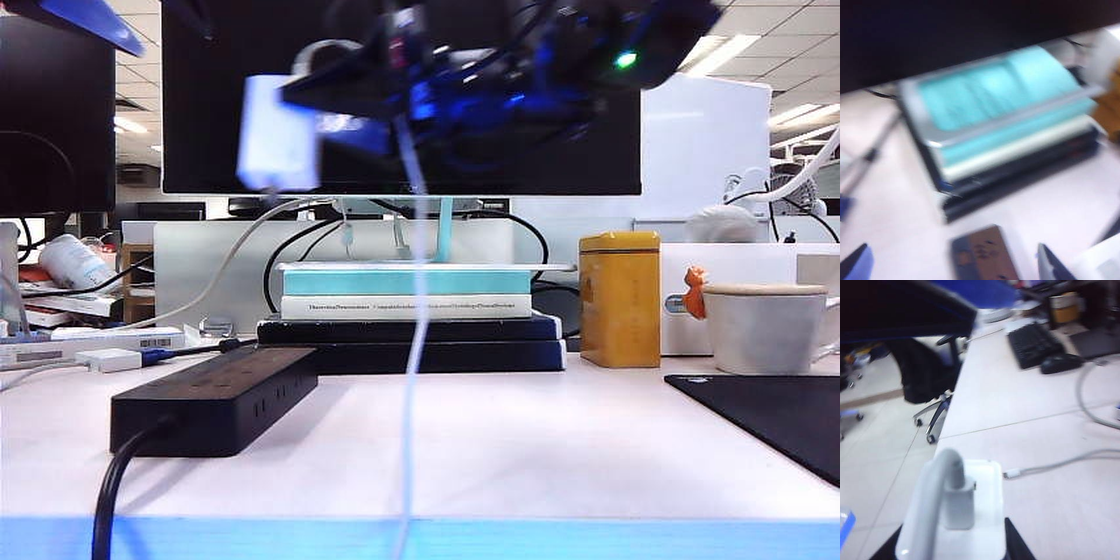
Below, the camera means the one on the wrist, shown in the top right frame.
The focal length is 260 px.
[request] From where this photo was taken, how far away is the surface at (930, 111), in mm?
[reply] 371 millimeters
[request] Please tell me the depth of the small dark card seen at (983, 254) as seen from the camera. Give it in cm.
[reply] 32.7 centimeters
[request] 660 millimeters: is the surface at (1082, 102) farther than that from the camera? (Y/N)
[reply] N
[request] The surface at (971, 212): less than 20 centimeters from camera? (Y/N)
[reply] N
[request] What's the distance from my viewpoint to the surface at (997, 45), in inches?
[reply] 12.4 inches
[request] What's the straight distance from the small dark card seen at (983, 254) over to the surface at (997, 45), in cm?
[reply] 25.5 centimeters
